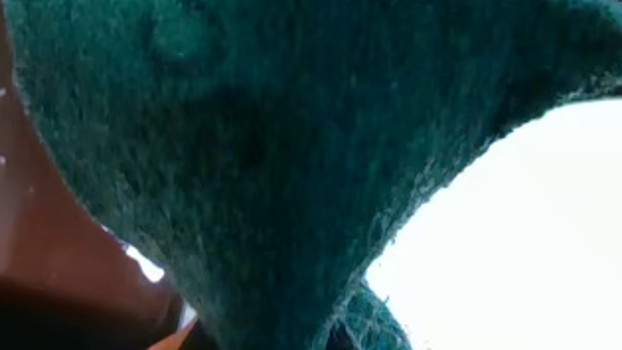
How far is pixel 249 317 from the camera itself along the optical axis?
7.3cm

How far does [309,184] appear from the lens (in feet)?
0.217

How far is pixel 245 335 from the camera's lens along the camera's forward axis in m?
0.074

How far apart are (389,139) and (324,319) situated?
23mm

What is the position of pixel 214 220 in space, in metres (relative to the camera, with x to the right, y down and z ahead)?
(-0.010, 0.005, 0.069)

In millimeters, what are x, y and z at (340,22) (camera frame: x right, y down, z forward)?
(3, -15, 60)

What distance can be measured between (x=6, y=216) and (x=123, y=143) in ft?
0.795

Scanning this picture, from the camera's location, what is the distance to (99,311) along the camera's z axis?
0.296 m

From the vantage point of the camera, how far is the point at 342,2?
60 millimetres

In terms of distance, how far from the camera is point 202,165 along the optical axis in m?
0.067

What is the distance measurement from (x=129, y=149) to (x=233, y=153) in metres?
0.013

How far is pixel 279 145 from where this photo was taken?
0.212 ft

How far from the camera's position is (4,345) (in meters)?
0.277

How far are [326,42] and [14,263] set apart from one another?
0.270m

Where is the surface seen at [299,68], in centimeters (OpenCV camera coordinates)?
(-0.1, -1.0, 6.2)

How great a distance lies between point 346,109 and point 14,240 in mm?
263

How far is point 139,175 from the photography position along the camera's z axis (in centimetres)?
7.1
